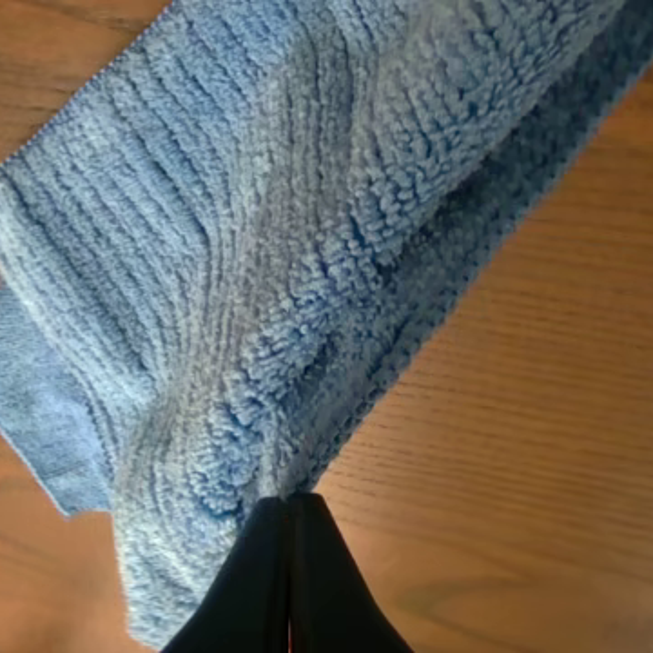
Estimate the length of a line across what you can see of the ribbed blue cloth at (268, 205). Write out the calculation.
Physical size ≈ 11.3 cm
Endpoints: (102, 73), (429, 332)
Apparent size = √((429 - 102)² + (332 - 73)²) = 417 px
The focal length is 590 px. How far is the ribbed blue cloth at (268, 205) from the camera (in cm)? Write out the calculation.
Distance = focal length × physical size / apparent size = 590 × 11.3 / 417 = 16.0 cm
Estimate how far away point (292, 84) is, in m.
0.15
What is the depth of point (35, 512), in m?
0.29
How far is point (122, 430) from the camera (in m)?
0.20
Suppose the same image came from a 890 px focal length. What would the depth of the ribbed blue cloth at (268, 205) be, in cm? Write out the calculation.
Distance = focal length × physical size / apparent size = 890 × 11.3 / 417 = 24.1 cm
